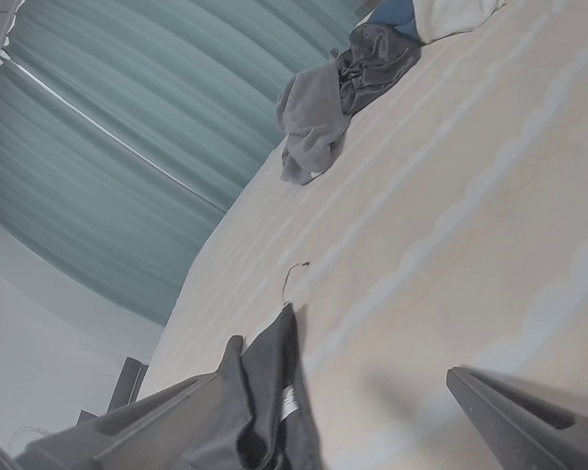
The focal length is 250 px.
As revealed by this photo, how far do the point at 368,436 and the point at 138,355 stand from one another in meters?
2.73

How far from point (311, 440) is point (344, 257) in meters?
0.13

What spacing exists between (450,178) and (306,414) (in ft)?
0.58

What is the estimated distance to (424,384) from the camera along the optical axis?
86 mm

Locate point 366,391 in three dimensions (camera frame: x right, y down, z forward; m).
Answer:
(0.036, 0.080, 0.108)

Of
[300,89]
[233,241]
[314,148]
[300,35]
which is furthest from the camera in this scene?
[300,35]

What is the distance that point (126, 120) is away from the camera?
1.41 metres

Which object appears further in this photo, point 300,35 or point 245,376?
point 300,35

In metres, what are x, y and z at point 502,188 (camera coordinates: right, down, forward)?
(0.109, -0.027, 0.102)

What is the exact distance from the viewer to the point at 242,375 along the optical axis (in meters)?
0.19

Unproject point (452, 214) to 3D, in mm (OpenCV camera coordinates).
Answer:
(90, -13, 124)

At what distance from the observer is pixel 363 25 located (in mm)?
365

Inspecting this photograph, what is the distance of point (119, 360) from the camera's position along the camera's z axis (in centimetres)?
191.6

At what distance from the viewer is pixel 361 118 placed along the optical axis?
0.36 metres

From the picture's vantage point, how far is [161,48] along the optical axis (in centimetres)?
121.1

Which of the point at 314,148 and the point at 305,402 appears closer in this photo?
the point at 305,402

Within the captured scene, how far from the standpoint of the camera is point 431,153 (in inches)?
6.66

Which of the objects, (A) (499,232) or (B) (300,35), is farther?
(B) (300,35)

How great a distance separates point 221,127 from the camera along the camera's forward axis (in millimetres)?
1487

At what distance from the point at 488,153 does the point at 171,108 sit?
67.98 inches

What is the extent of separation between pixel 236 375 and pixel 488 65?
363mm

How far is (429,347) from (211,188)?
174.8 centimetres

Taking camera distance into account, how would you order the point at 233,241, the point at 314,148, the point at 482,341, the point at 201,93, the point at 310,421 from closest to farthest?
the point at 482,341
the point at 310,421
the point at 314,148
the point at 233,241
the point at 201,93
